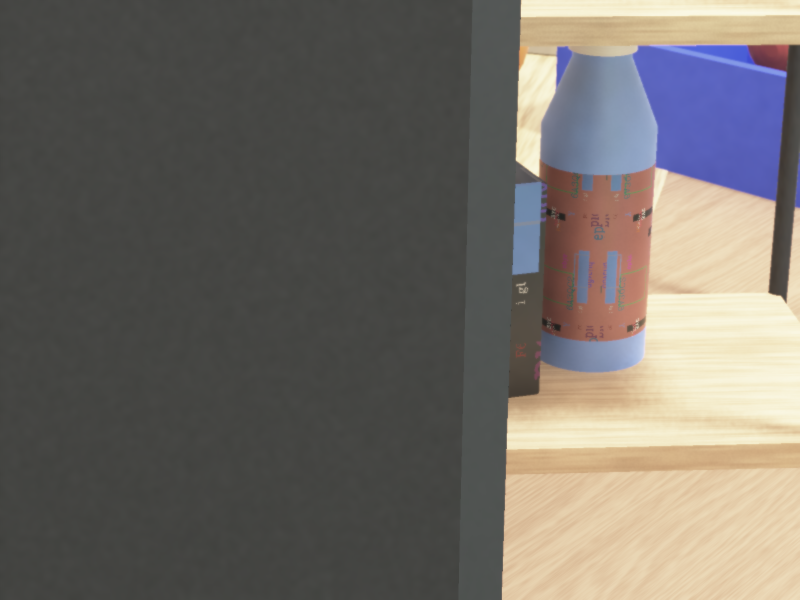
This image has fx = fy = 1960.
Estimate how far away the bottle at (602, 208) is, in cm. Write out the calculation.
True size ≈ 4.7 cm
Edge pixels: (546, 206), (652, 211)
Size in the image = sqrt((652 - 546)^2 + (211 - 206)^2) = 106 px
Distance = focal length * true size / size in the image = 1960 * 4.7 / 106 = 86.9 cm
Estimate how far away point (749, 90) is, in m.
1.147
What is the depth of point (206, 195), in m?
0.492
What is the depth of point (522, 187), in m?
0.820
